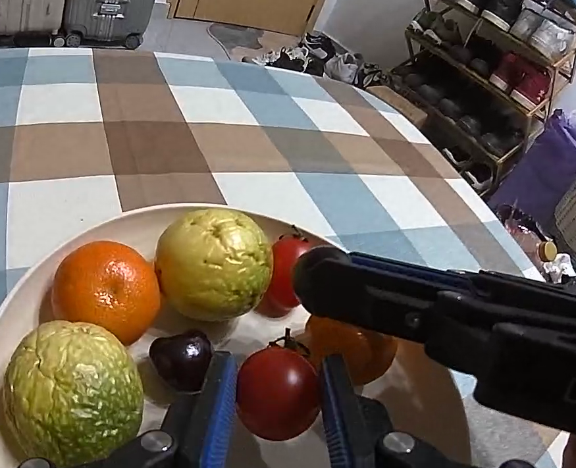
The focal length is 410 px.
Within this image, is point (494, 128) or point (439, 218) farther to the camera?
point (494, 128)

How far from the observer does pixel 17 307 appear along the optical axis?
0.15 m

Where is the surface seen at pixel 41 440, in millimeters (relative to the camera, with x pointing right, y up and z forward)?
(-82, -68, 104)

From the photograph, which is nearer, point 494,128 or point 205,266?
point 205,266

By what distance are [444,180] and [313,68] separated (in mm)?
1699

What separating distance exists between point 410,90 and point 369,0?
125.1cm

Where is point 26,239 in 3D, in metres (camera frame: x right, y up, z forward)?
(-0.158, -0.001, 0.209)

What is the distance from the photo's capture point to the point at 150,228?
0.22m

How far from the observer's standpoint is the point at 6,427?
0.399 feet

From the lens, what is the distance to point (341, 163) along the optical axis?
1.363ft

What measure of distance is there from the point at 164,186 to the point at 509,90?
6.014ft

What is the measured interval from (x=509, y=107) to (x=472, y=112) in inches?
7.85

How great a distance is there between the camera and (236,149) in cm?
35.9

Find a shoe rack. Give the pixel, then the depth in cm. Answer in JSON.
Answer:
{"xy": [493, 44], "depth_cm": 169.1}

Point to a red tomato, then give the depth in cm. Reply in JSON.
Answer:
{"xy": [277, 393], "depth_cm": 11.7}

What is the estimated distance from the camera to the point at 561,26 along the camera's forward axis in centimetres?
133.1

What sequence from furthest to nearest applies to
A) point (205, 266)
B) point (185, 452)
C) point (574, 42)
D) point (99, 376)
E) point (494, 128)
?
point (494, 128), point (574, 42), point (205, 266), point (99, 376), point (185, 452)

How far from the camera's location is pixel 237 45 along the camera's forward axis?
2459mm

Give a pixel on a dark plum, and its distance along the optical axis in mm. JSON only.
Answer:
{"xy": [182, 360], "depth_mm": 168}

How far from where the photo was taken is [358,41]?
9.413ft
